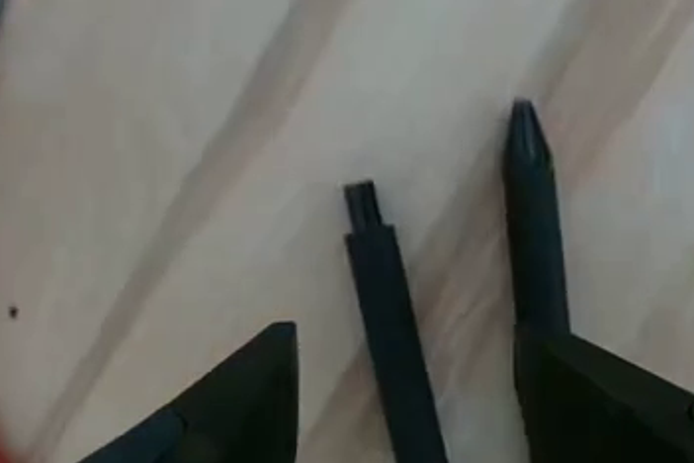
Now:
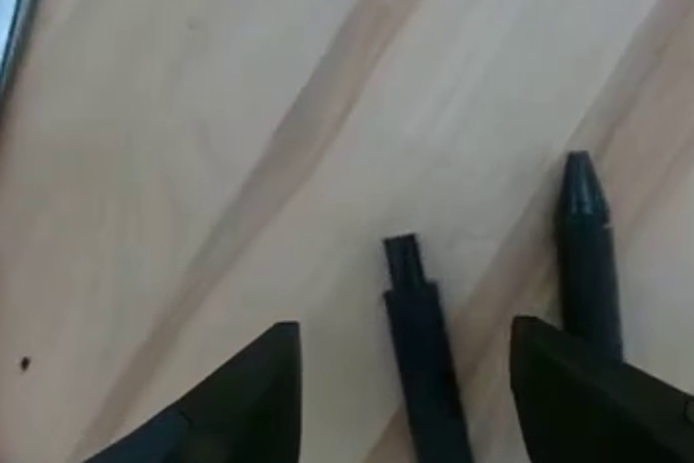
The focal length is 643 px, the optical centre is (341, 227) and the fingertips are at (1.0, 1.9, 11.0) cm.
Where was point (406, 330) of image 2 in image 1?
[366, 269]
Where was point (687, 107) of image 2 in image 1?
[624, 56]
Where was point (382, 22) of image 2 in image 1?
out of view
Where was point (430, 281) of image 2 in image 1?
[388, 224]
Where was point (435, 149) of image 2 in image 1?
[391, 101]
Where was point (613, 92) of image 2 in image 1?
[556, 43]
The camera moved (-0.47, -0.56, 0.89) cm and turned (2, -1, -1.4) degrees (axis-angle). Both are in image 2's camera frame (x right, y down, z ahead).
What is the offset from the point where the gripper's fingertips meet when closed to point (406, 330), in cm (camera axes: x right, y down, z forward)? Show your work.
Match in image 1: (366, 269)
Lens distortion: small
Without the rotation = (366, 269) rotated by (-2, 1, 1.4) degrees = (376, 292)
Shift in y = 292 - 330 = -38 px
Pixels from centre = 292 - 227 = 65 px
Depth = (focal length * move down - pixels from centre * move ahead) / shift = (643 * (-0.56) - 65 * 0.89) / (-38) = (-360.08 - 57.85) / (-38) = -417.93 / (-38) = 11.0 cm
Right of the camera = (x - centre x) * depth / focal length = (406 - 341) * 11.0 / 643 = 1.1 cm
Down from the camera = (y - centre y) * depth / focal length = (330 - 227) * 11.0 / 643 = 1.8 cm
From the fingertips = (right, down, depth) - fingertips = (1.1, 1.8, 11.0) - (1.0, 1.9, 11.0) = (0.1, -0.1, 0.0) cm
If I closed now, would that point be between the fingertips? yes
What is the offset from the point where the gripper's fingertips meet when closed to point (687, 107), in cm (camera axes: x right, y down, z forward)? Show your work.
Match in image 1: (624, 56)
Lens distortion: small
Without the rotation = (624, 56) rotated by (-2, 1, 1.4) degrees = (639, 86)
Shift in x = 639 - 687 = -48 px
Pixels from centre = 639 - 341 = 298 px
Depth = (focal length * move right - pixels from centre * move ahead) / shift = (643 * (-0.47) - 298 * 0.89) / (-48) = (-302.21 - 265.22) / (-48) = -567.43 / (-48) = 11.8 cm
Right of the camera = (x - centre x) * depth / focal length = (687 - 341) * 11.8 / 643 = 6.3 cm
Down from the camera = (y - centre y) * depth / focal length = (107 - 227) * 11.8 / 643 = -2.2 cm
From the fingertips = (right, down, depth) - fingertips = (6.3, -2.2, 11.8) - (1.0, 1.9, 11.0) = (5.3, -4.1, 0.8) cm
If I closed now, would that point be between the fingertips? no
